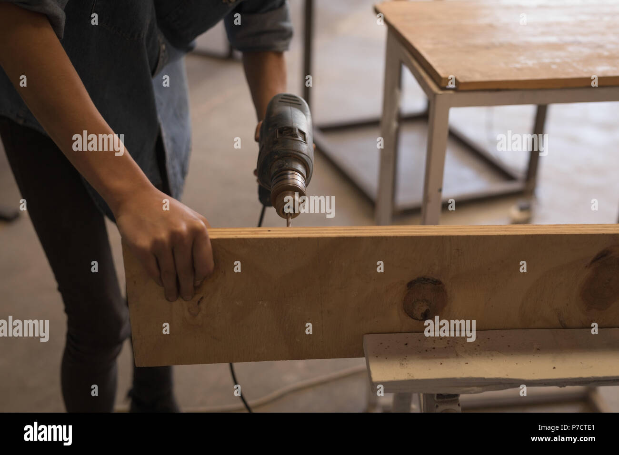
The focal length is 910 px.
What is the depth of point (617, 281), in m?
1.251
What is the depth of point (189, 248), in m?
1.154
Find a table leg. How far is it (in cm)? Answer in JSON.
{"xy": [389, 133], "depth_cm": 197.8}
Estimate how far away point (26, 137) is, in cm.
147.2
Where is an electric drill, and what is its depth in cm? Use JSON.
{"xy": [284, 154], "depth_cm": 132.1}
